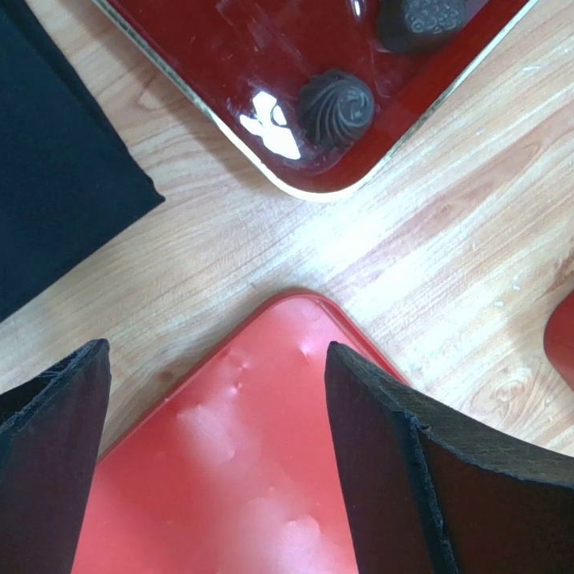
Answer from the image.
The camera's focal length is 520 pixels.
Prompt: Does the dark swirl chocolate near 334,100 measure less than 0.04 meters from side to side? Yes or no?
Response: yes

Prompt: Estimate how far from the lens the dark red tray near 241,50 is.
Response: Relative to the camera, the dark red tray near 241,50 sits at a depth of 0.19 meters.

